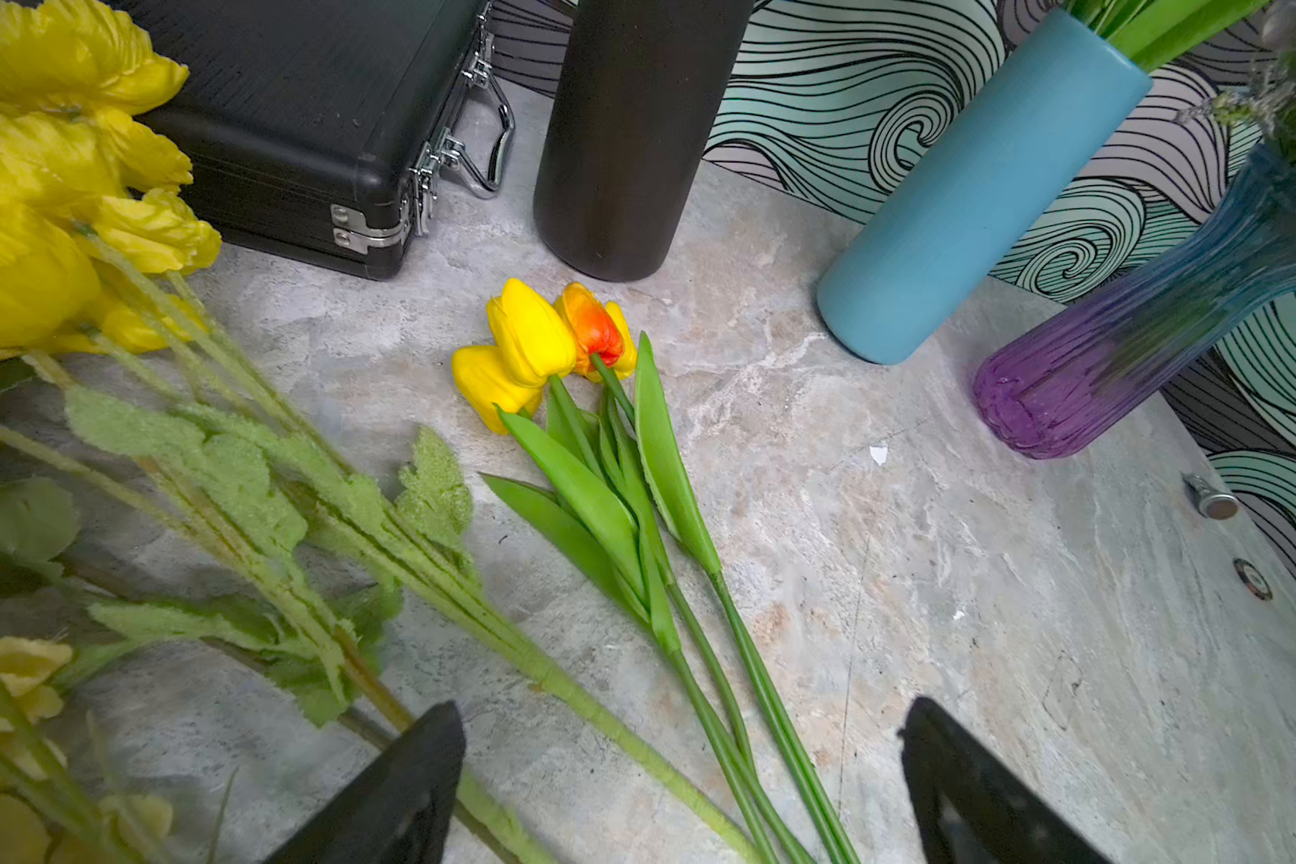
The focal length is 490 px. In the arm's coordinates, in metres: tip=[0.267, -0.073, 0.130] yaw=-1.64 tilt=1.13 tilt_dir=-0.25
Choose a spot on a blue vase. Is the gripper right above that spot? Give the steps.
Blue vase: pixel (1058, 97)
Where the gripper would land: (564, 767)
Offset right in the picture ~ 0.203 m
Offset up in the picture ~ 0.293 m
Picture right, in the arm's axes = (cos(yaw), sin(yaw)) = (cos(-1.64), sin(-1.64)) = (-0.069, -0.998)
Picture up, in the arm's axes = (-sin(yaw), cos(yaw)) = (0.998, -0.069)
Move = offset right * picture right + offset up * picture up = 0.203 * (-0.069, -0.998) + 0.293 * (0.998, -0.069) = (0.278, -0.223) m
Goal = tip + move = (0.267, -0.073) + (0.278, -0.223) = (0.545, -0.296) m
Distance to move = sqrt(0.278**2 + (-0.223)**2) = 0.356 m
Lined up (within 0.02 m)? 0.356 >= 0.02, so no
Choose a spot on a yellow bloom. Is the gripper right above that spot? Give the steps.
Yellow bloom: pixel (535, 340)
Where the gripper would land: (564, 767)
Offset right in the picture ~ -0.044 m
Offset up in the picture ~ 0.148 m
Picture right, in the arm's axes = (cos(yaw), sin(yaw)) = (cos(-1.64), sin(-1.64)) = (-0.069, -0.998)
Picture up, in the arm's axes = (-sin(yaw), cos(yaw)) = (0.998, -0.069)
Move = offset right * picture right + offset up * picture up = -0.044 * (-0.069, -0.998) + 0.148 * (0.998, -0.069) = (0.151, 0.034) m
Goal = tip + move = (0.267, -0.073) + (0.151, 0.034) = (0.418, -0.039) m
Distance to move = sqrt(0.151**2 + 0.034**2) = 0.155 m
Lined up (within 0.02 m)? 0.155 >= 0.02, so no
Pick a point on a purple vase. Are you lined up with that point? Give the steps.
Purple vase: pixel (1058, 385)
Where the gripper would land: (564, 767)
Offset right in the picture ~ 0.359 m
Offset up in the picture ~ 0.252 m
Picture right, in the arm's axes = (cos(yaw), sin(yaw)) = (cos(-1.64), sin(-1.64)) = (-0.069, -0.998)
Picture up, in the arm's axes = (-sin(yaw), cos(yaw)) = (0.998, -0.069)
Move = offset right * picture right + offset up * picture up = 0.359 * (-0.069, -0.998) + 0.252 * (0.998, -0.069) = (0.227, -0.376) m
Goal = tip + move = (0.267, -0.073) + (0.227, -0.376) = (0.494, -0.449) m
Distance to move = sqrt(0.227**2 + (-0.376)**2) = 0.439 m
Lined up (within 0.02 m)? 0.439 >= 0.02, so no
